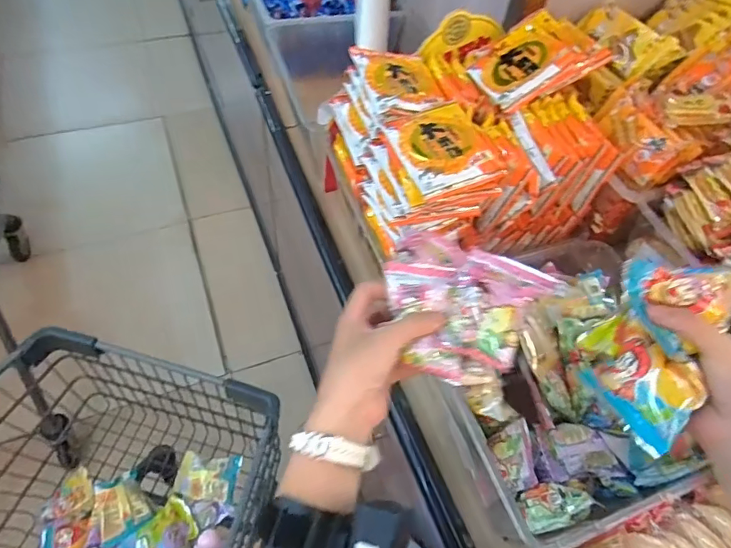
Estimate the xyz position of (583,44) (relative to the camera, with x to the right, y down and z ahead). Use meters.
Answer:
(0.279, -0.294, 0.620)

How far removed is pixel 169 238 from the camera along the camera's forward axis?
1.735m

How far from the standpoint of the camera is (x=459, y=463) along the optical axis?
613mm

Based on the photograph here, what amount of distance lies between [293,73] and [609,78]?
1.981ft

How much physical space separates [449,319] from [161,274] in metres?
1.548

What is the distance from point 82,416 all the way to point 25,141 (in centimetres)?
152.9

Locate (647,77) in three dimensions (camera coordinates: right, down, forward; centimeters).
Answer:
(38.8, -27.1, 66.7)

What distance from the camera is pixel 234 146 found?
1915mm

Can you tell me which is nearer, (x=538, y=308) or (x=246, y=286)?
(x=538, y=308)

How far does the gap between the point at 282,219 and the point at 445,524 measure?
893 mm

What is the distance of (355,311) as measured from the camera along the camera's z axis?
40.0cm

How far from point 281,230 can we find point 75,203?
2.871ft

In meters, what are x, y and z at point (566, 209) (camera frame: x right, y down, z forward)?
(0.271, -0.087, 0.653)

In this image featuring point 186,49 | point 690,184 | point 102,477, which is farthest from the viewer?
point 186,49

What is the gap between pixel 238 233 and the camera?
1.655 metres

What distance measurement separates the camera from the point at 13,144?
1868mm

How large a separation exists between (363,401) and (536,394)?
1.170 ft

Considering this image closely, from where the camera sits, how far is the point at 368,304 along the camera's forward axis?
40.7cm

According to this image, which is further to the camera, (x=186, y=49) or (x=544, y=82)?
(x=186, y=49)

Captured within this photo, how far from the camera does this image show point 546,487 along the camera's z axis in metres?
0.529

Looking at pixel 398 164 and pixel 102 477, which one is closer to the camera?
pixel 398 164

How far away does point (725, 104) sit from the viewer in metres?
0.562

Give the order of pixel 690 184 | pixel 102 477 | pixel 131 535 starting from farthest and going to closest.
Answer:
pixel 102 477 → pixel 131 535 → pixel 690 184
